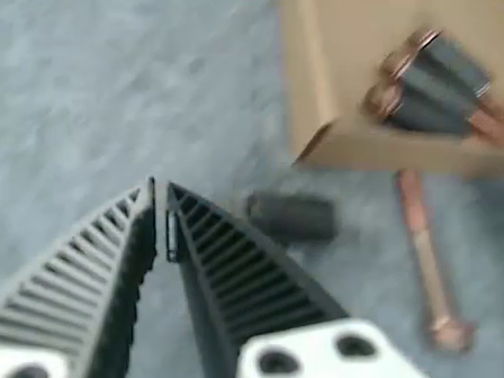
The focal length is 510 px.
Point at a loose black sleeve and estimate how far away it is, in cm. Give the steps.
Position in the image: (295, 217)
Edges: (248, 217), (334, 217)
Span in pixels = 334 - 248 = 86 px
Actual span ≈ 3.0 cm
Distance from the camera = focal length * actual span / span in pixels = 510 * 3.0 / 86 = 17.8 cm
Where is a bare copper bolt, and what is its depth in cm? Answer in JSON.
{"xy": [426, 261], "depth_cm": 18.7}
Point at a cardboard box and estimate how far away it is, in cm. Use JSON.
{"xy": [299, 20], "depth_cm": 19.9}
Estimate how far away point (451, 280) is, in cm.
18.6
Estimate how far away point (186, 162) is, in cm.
19.2
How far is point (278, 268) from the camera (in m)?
0.093
